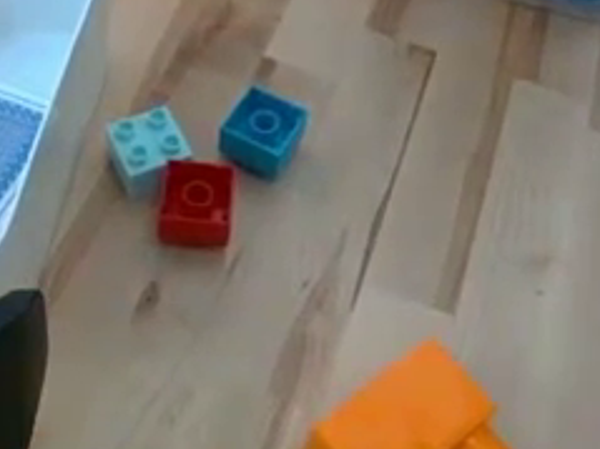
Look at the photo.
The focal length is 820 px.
1. To pass between the light blue brick at (146, 149) and the blue small brick at (262, 129) without going around either, which side of the blue small brick at (262, 129) should the fingers skim past, left or right?
left
2. Suppose the light blue brick at (146, 149) and the blue small brick at (262, 129) swapped spots. In the image, which side of the light blue brick at (146, 149) would the blue small brick at (262, 129) then be on: left or right?
left
